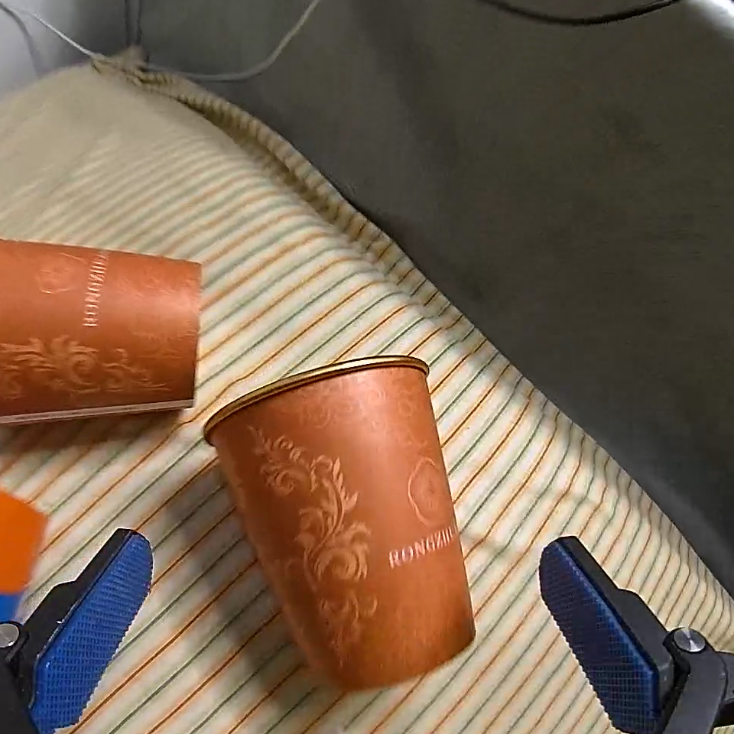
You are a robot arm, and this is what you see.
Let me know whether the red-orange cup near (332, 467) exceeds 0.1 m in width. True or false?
False.
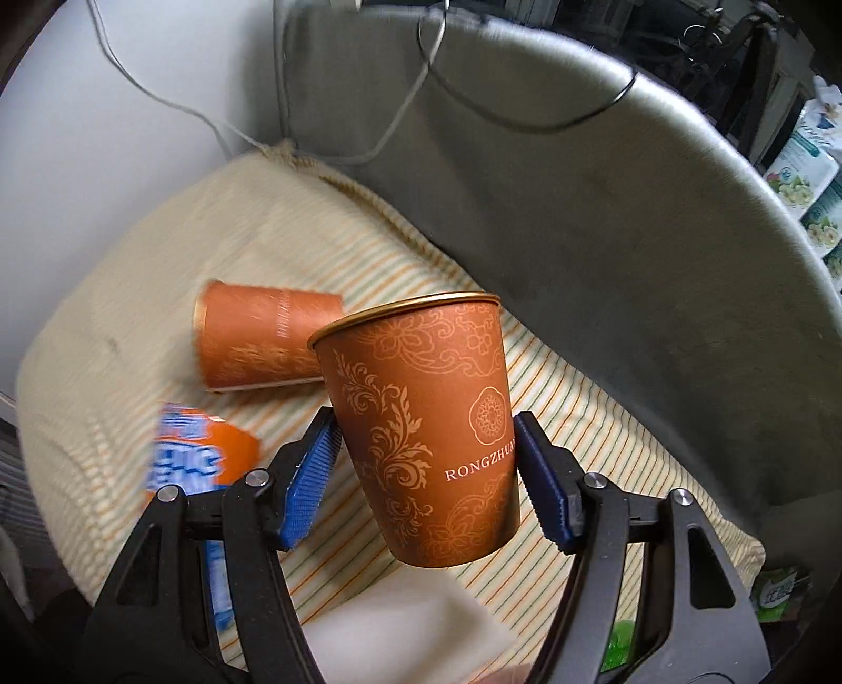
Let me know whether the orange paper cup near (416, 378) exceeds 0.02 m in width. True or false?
True.
